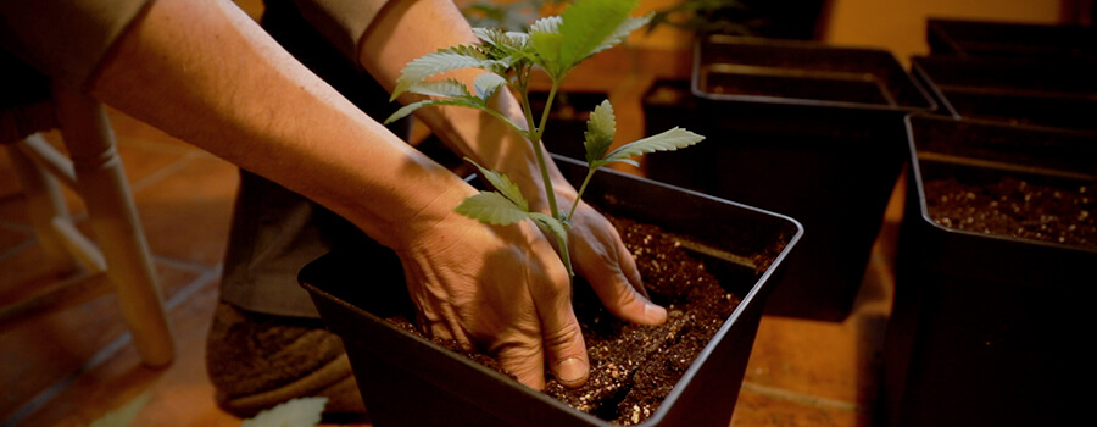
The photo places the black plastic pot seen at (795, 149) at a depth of 830 mm.
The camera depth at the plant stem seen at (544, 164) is 496 mm.
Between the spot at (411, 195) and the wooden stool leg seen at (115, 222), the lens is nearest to the spot at (411, 195).
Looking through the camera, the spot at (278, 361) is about 776 mm away.
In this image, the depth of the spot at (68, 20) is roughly 410 mm.
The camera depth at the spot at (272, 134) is 457 mm.
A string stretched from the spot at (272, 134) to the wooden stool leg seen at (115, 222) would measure 462 mm.
